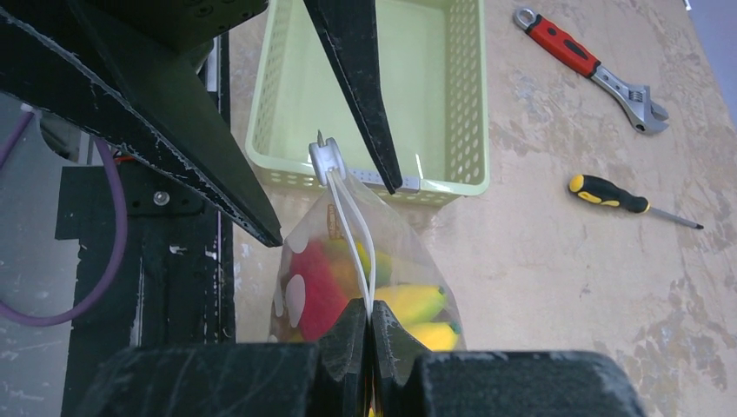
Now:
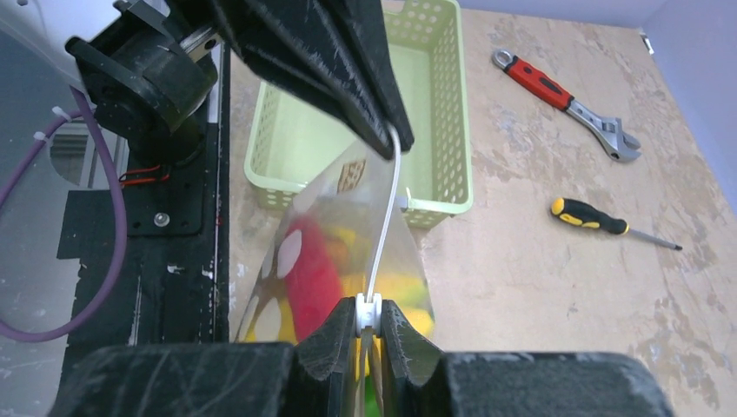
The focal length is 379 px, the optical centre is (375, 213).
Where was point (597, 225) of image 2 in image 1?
[617, 203]
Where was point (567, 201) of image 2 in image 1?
[586, 177]
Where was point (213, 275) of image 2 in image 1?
[217, 256]
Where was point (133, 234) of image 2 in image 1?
[133, 214]
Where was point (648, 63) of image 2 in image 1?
[684, 22]
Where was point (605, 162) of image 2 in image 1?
[629, 134]
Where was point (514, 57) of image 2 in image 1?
[538, 16]
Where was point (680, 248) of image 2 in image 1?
[701, 227]
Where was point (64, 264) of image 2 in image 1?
[63, 245]
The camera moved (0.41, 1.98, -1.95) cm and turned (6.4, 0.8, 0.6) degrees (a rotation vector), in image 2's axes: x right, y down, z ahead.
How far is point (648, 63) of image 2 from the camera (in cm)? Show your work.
Match in image 1: (684, 22)
Lens distortion: small
With the camera's turn undone = (684, 22) rotated by (-6.4, -0.8, -0.6) degrees = (659, 71)
Parallax in x = 659 - 648 = 11 px
Pixels from centre = 659 - 375 = 284 px
Depth = (focal length * move right - pixels from centre * move ahead) / parallax = (379 * 0.41 - 284 * (-1.95)) / 11 = (155.39 - (-553.8)) / 11 = 709.19 / 11 = 64.5 cm
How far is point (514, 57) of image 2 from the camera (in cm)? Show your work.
Match in image 1: (538, 16)
Lens distortion: small
With the camera's turn undone = (538, 16) rotated by (-6.4, -0.8, -0.6) degrees = (522, 66)
Parallax in y = 66 - 57 = 9 px, too small to triangulate
Estimated depth ~ 55.9 cm
